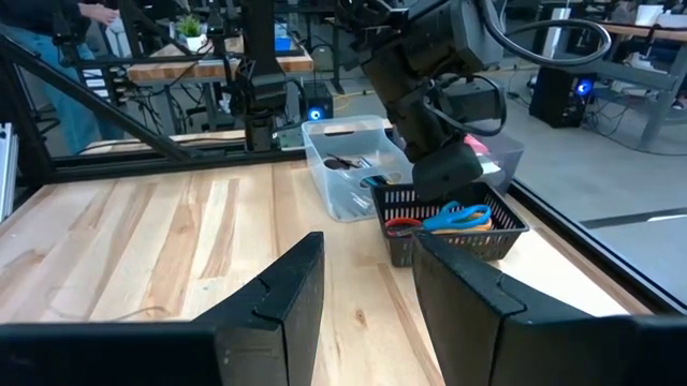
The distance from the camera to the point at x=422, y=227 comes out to 40.1cm.
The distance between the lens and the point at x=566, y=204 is 211.4cm.
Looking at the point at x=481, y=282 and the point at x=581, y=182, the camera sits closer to the point at x=481, y=282.
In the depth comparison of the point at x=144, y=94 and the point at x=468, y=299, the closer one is the point at x=468, y=299.
